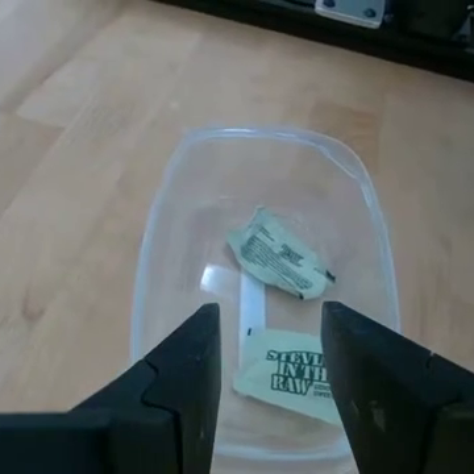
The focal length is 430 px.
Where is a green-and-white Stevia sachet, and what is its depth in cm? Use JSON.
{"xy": [282, 375], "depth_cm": 17.0}
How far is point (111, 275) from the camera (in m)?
0.200
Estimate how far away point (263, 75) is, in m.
0.291
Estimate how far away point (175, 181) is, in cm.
23.3
